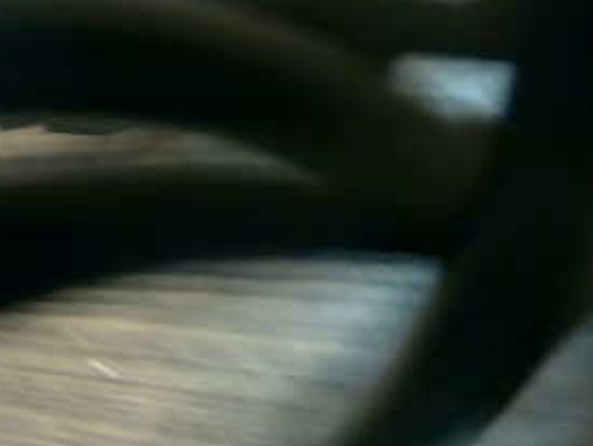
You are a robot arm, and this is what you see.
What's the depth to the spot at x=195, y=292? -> Roughly 13.7 centimeters.
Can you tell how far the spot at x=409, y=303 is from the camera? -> Roughly 12.1 centimeters.
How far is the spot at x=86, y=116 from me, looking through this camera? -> Roughly 14.7 centimeters.
